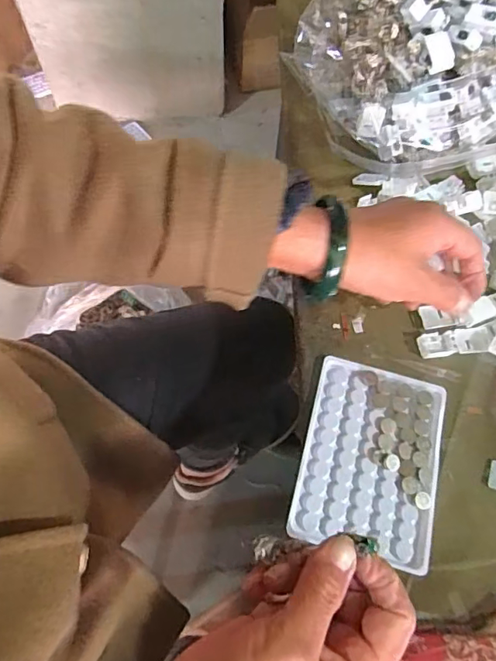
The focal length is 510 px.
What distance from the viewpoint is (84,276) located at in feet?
1.020

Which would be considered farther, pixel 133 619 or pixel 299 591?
pixel 133 619

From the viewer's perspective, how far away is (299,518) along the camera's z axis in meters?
0.346

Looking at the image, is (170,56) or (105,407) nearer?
(105,407)

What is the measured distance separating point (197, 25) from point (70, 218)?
1.067m

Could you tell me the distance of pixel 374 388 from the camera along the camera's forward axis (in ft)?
1.242

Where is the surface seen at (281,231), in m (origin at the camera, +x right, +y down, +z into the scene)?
(0.020, -0.058, 0.293)

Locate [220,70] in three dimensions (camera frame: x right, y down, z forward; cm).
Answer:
(-7.0, -66.0, 125.5)

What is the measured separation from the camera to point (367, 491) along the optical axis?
35.4cm

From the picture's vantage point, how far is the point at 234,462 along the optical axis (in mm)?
809

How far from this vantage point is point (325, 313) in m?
0.410

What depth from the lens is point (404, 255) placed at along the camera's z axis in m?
0.308

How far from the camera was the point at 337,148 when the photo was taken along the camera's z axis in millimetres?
411

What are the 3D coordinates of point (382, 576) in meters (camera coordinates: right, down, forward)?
(0.067, 0.123, 0.262)

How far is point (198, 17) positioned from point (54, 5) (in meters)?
0.306

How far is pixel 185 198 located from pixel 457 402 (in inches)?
9.92

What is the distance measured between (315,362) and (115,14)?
106.5cm

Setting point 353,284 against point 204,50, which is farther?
point 204,50

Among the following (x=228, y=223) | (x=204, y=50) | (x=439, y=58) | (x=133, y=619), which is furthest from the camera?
(x=204, y=50)

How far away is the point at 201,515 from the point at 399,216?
843mm

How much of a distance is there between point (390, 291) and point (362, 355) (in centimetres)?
9.2

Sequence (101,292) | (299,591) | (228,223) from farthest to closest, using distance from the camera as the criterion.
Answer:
(101,292) > (228,223) > (299,591)

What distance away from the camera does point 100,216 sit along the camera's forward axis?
27.9 cm
